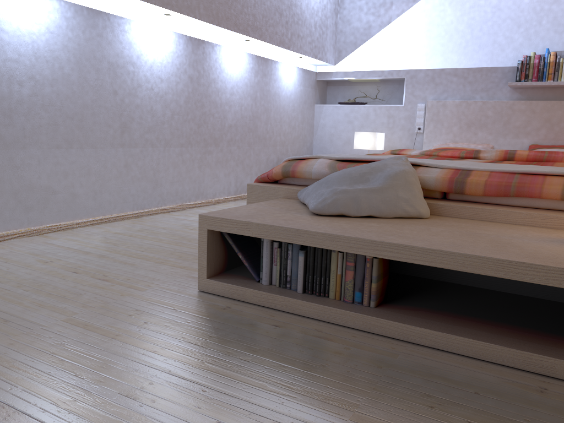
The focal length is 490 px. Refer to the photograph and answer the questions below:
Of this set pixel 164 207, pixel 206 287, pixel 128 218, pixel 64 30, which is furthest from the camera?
pixel 164 207

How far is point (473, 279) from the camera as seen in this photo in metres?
1.92

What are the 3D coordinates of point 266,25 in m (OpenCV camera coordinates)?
(-0.13, -1.57, 4.13)

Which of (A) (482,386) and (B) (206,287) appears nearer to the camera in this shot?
(A) (482,386)

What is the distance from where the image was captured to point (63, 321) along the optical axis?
1.57 meters

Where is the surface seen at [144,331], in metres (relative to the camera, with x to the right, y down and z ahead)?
(-0.43, 0.37, 1.51)

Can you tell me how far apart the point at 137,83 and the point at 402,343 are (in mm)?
2558

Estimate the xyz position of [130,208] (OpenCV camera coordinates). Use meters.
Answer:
(-1.04, -0.02, 3.35)

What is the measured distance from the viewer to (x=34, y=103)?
105 inches

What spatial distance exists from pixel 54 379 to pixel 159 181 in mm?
2448

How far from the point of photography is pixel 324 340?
1.50 metres

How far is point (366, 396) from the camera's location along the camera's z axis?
3.90 feet

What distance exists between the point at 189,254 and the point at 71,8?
1.60 meters

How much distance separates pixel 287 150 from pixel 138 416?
4.22m

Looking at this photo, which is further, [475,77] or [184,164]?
[475,77]

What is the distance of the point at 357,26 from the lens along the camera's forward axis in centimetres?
522

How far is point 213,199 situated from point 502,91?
113 inches

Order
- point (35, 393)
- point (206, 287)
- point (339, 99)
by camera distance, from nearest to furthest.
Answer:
point (35, 393) < point (206, 287) < point (339, 99)

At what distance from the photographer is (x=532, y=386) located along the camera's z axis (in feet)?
4.15

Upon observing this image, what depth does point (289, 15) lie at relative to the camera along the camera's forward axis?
4.44 metres

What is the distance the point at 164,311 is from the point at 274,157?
337cm

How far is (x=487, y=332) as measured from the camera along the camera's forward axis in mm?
1467

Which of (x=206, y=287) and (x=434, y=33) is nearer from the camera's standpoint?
(x=206, y=287)
